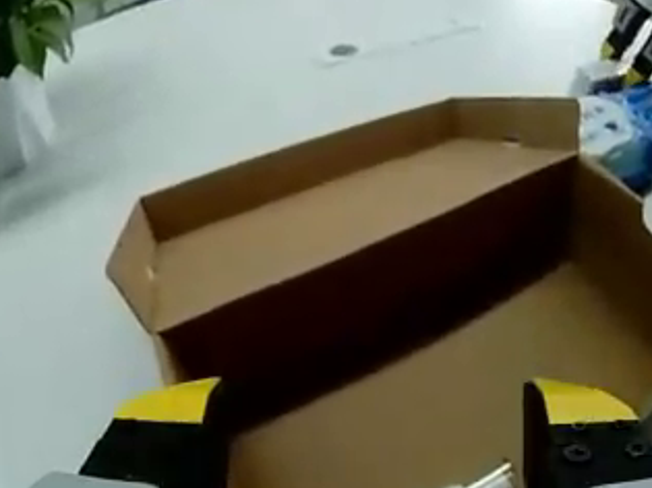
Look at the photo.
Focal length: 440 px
How far is it from the point at column 145, row 156 over to the point at column 92, row 180 in mm? 69 mm.
How far is it from the point at column 11, row 195 over to the point at column 40, row 447 in mm? 331 mm.
How far is it from the point at column 402, row 178 over to the point at column 458, row 69 in mm? 293 mm.
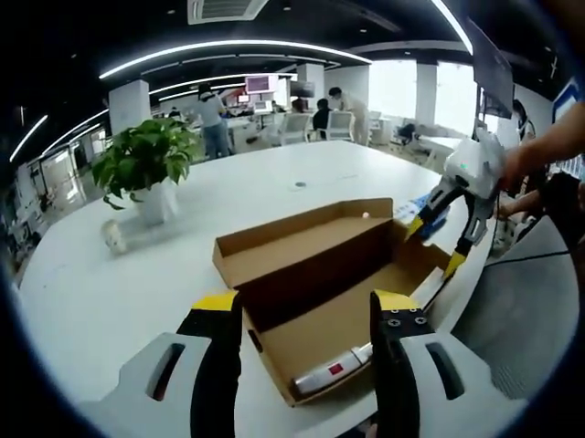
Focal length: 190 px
How far is it from the point at column 162, row 106 over to the point at column 203, row 133 in mm? 4751 mm.
How far is it from the point at column 193, row 73 over to the point at column 439, row 119 in mm? 7199 mm.
How far is it from the point at column 410, row 75 over to the point at column 394, row 266 in mm? 5834 mm.
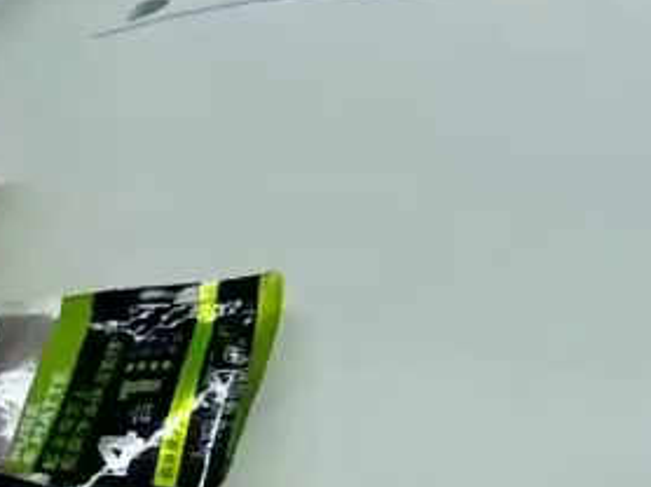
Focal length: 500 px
How far is it from the point at column 64, row 167 over to the point at column 528, row 195 in mm? 231 mm.
How far is it from the point at column 448, row 249 over to the point at column 441, row 392 in mm? 54 mm.
How far is it from the point at column 532, row 478 over to the point at column 181, row 422 in mm? 105 mm.
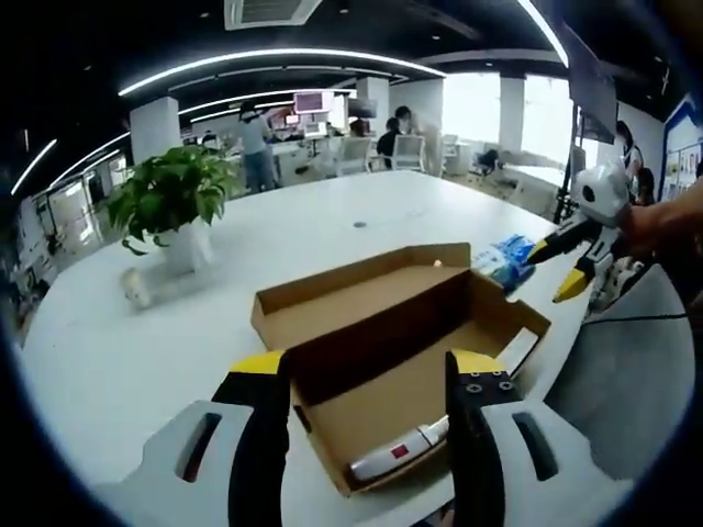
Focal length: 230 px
How far is it from the point at column 246, row 259 over to the point at column 267, row 78 in mm? 6301 mm.
How far is it from the point at column 374, row 264 over to the point at column 309, row 186 in mm? 790 mm.
How far is it from the point at column 445, row 227 over to the point at column 171, row 178 in mm? 700 mm.
